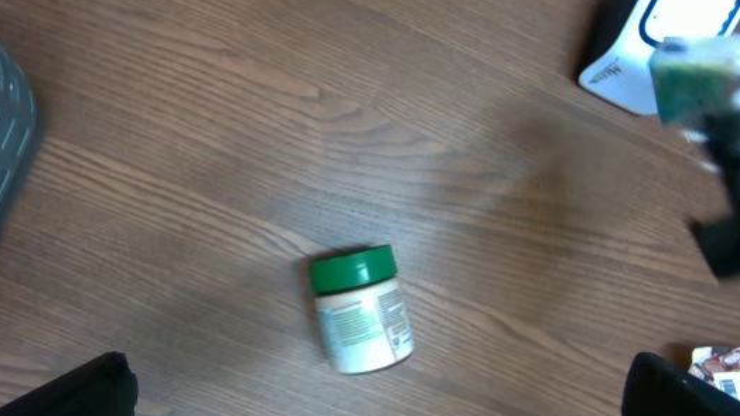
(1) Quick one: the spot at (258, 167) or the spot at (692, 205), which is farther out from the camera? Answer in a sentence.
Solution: Of the spot at (692, 205) and the spot at (258, 167), the one sitting further away is the spot at (692, 205).
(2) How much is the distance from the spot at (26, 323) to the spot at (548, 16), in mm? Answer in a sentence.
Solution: Taking depth into account, the spot at (26, 323) and the spot at (548, 16) are 523 mm apart.
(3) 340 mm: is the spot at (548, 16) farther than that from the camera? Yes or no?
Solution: Yes.
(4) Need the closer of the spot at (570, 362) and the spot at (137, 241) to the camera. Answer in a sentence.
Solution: Between the spot at (570, 362) and the spot at (137, 241), the one closer to the camera is the spot at (137, 241).
